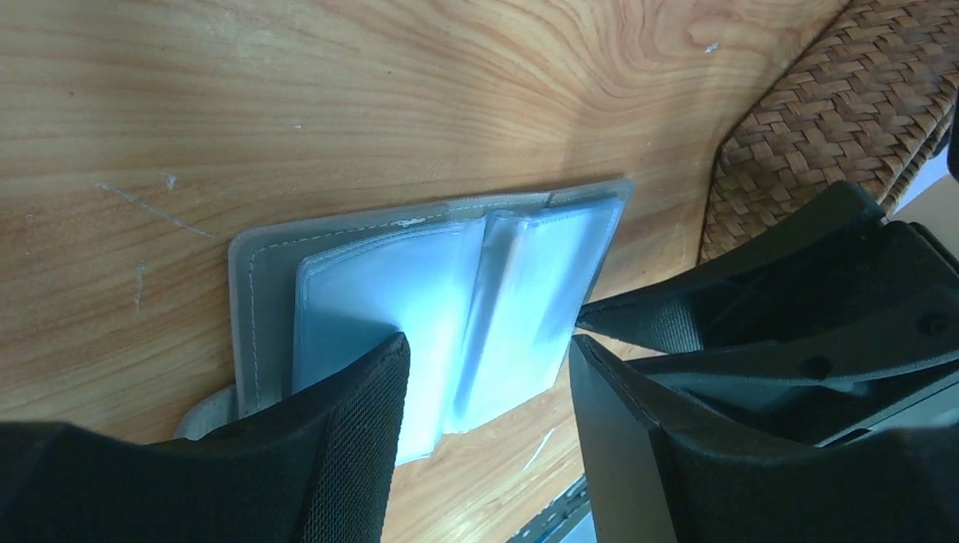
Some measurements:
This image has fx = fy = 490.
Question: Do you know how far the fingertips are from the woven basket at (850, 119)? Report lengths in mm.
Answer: approx 235 mm

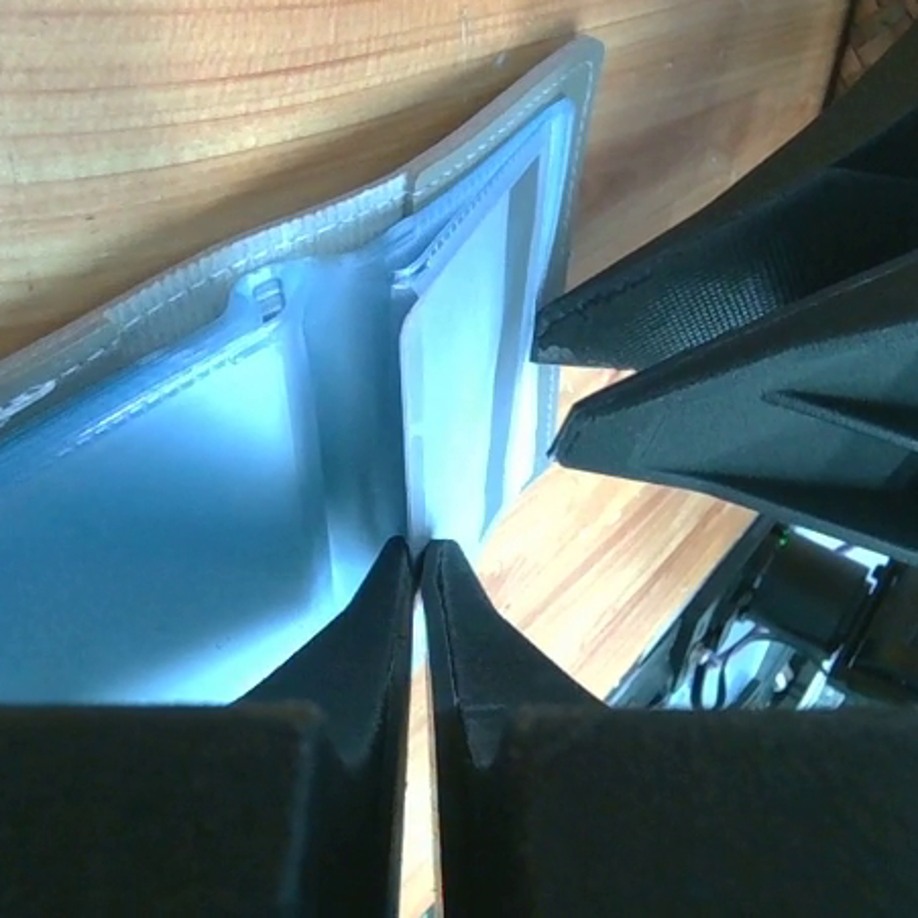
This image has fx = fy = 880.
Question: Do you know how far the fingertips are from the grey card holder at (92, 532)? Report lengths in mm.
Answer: approx 62 mm

